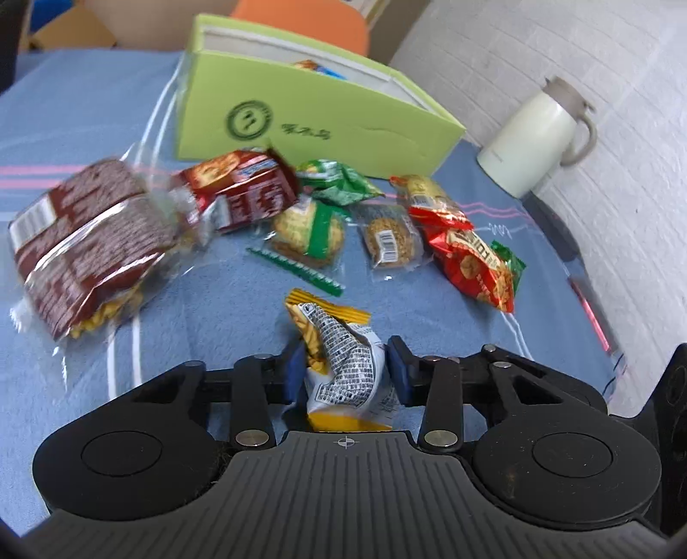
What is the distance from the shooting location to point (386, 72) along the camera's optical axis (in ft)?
1.26

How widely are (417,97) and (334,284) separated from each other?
0.29 metres

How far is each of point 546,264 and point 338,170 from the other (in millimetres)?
385

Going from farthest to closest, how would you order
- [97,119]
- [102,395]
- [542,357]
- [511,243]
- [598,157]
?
1. [598,157]
2. [511,243]
3. [542,357]
4. [97,119]
5. [102,395]

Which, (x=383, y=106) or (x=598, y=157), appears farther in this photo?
(x=598, y=157)

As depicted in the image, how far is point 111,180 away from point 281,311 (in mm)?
122

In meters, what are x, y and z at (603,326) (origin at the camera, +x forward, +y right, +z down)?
(0.412, 0.429, 0.097)

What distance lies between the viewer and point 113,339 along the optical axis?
4.72 inches

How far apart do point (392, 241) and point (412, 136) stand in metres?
0.13

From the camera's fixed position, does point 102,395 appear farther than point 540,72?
No

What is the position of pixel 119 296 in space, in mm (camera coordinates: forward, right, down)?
(114, -101, 12)

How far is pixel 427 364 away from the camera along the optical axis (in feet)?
0.36

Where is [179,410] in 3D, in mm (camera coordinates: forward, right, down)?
(67, -43, 36)

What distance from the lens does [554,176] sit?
22.46 inches

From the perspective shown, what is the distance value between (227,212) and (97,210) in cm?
7.7

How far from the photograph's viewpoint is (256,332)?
16.3 cm

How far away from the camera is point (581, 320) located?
39.2cm

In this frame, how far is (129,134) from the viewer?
0.20 meters

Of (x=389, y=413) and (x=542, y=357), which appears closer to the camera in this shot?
(x=389, y=413)

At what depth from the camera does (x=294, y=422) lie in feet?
0.44

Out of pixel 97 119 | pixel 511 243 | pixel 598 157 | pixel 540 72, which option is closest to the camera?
pixel 97 119

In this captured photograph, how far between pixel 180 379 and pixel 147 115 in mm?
260

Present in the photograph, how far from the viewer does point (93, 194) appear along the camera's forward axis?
0.397ft
